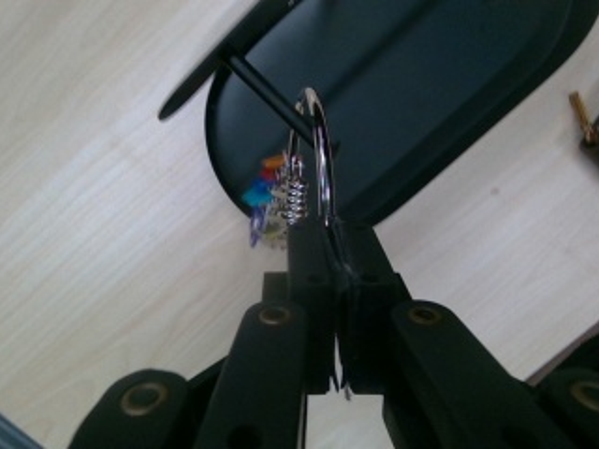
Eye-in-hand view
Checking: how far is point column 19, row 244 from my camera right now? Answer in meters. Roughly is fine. Estimated at 0.29 m.
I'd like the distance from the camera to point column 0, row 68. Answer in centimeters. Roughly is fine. Roughly 26 cm.
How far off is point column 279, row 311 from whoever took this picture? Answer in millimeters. Approximately 74 mm.
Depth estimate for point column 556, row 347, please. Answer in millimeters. That's 348 mm.
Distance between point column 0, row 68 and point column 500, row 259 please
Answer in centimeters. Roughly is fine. Around 39 cm.
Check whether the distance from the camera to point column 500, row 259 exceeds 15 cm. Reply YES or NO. YES
